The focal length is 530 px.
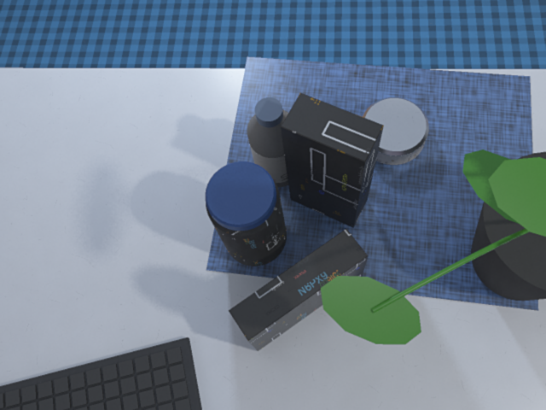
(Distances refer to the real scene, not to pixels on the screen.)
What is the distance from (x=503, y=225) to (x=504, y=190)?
246 mm

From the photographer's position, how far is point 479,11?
5.233 ft

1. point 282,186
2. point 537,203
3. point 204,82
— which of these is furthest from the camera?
point 204,82

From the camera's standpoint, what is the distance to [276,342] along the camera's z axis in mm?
618

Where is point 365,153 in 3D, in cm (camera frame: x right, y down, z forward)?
(8.6, -4.8, 49.0)

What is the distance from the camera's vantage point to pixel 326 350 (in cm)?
61.0

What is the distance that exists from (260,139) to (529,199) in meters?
0.345

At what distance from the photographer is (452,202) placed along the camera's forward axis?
66.2 centimetres

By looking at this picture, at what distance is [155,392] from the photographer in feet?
1.952

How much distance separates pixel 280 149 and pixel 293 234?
0.121 m

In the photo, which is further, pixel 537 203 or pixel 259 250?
pixel 259 250

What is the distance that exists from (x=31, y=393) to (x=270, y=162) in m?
0.379

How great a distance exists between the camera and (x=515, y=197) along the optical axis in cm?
28.7

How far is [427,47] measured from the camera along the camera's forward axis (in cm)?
156.3

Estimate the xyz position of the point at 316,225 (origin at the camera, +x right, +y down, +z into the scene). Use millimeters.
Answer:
(55, 25, 666)

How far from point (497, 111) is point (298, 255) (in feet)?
1.084

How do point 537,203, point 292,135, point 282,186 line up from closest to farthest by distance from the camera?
point 537,203
point 292,135
point 282,186

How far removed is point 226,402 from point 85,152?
386 millimetres

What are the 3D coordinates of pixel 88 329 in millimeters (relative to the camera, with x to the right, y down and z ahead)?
(-224, 151, 642)

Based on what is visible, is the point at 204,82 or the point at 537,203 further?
the point at 204,82

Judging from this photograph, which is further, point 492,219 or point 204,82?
point 204,82

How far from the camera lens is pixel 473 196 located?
66.3cm

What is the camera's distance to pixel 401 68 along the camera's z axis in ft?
2.430
